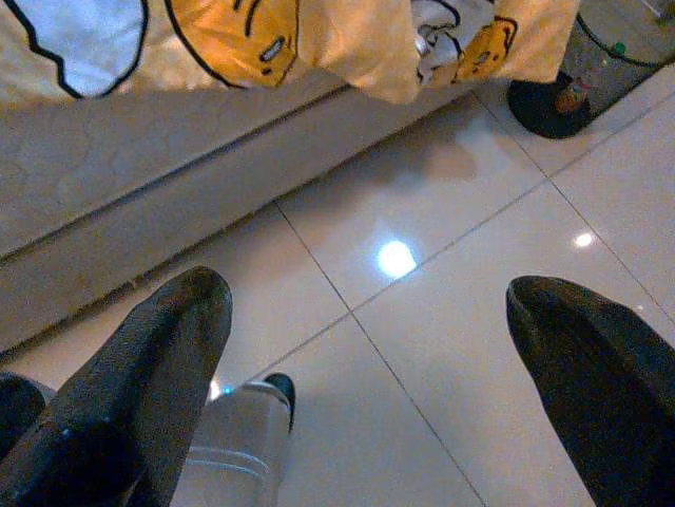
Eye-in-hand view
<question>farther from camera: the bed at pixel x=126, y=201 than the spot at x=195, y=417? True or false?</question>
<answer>true</answer>
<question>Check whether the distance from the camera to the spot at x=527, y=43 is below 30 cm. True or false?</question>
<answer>false</answer>
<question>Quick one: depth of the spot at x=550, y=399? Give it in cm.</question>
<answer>8.7 cm</answer>
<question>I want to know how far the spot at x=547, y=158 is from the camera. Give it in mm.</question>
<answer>882 mm</answer>
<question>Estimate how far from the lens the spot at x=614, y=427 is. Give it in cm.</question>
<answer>6.8 cm</answer>
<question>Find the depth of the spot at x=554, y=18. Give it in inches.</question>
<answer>23.8 in</answer>
